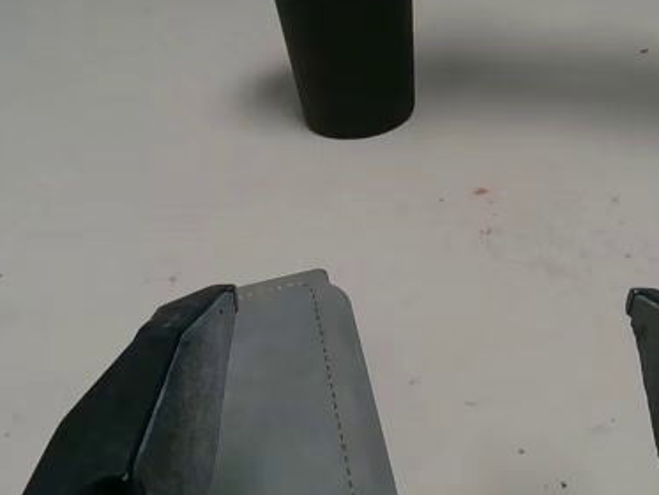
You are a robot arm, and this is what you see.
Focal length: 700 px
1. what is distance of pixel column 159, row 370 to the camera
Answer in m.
Roughly 0.092 metres
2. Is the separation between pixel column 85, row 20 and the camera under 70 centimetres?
Yes
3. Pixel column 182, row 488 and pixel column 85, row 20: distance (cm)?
Roughly 58.2 centimetres
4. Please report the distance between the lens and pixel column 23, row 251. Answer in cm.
Roughly 31.9 centimetres
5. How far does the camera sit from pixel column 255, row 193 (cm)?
Roughly 32.9 centimetres
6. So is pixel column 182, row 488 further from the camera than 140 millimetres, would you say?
No
